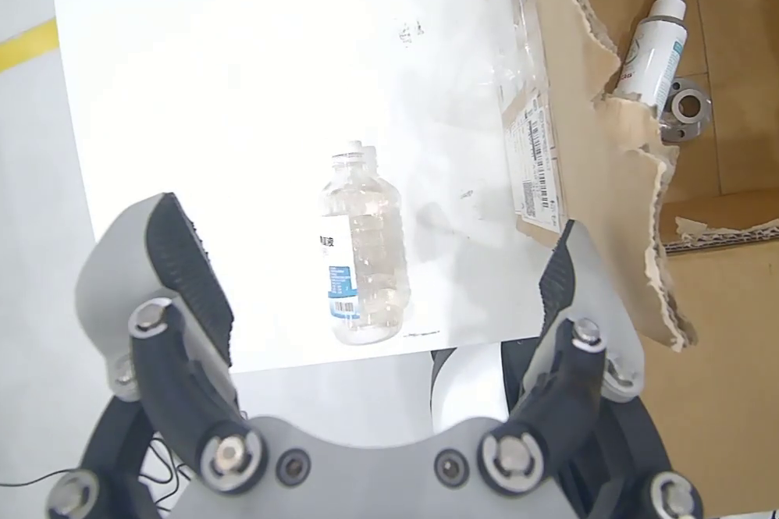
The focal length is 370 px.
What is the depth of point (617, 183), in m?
0.10
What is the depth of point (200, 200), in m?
0.41
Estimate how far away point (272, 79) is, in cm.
39.0
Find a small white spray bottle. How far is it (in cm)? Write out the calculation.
Position in the image: (659, 39)
Opposite edges: (634, 33), (683, 48)
Size in pixels = sqrt((683 - 634)**2 + (48 - 33)**2) = 51 px
Physical size ~ 3.8 cm
Depth = focal length * physical size / size in pixels = 370 * 3.8 / 51 = 27.6 cm
